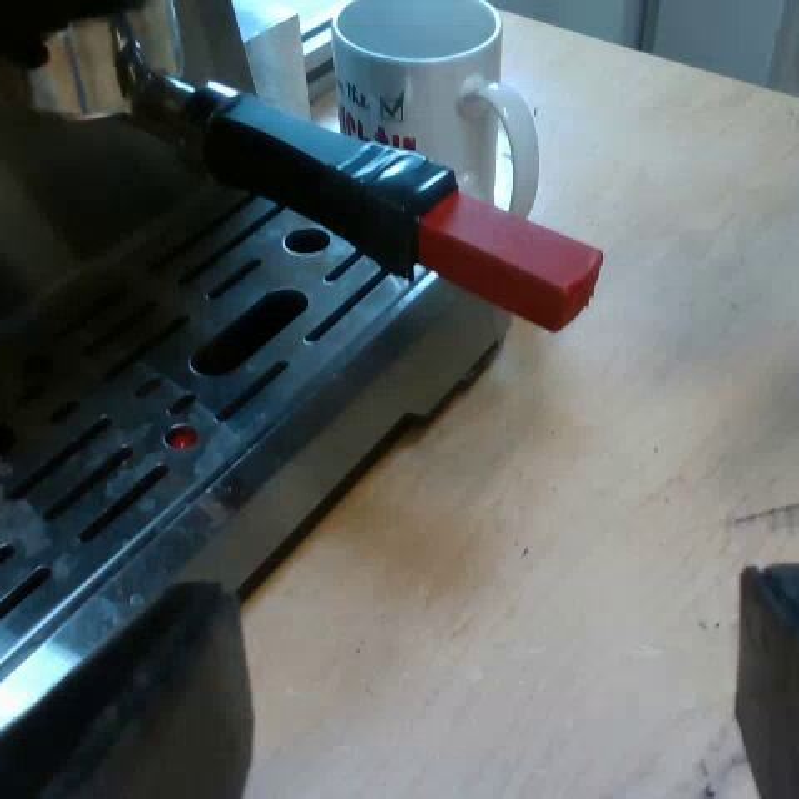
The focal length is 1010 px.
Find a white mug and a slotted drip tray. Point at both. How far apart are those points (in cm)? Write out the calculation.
White mug: pixel (416, 62), depth ~ 45.3 cm
Slotted drip tray: pixel (99, 415), depth ~ 34.7 cm
Difference across the image ~ 18.9 cm
Depth difference = 45.3 - 34.7 = 10.6 cm
Straight-line distance = sqrt(difference across the image**2 + depth difference**2) = sqrt(18.9**2 + 10.6**2) = 21.7 cm
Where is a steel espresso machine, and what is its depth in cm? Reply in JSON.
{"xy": [183, 317], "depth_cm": 38.4}
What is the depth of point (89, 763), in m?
0.080
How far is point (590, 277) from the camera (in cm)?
25.6
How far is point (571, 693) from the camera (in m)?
0.339
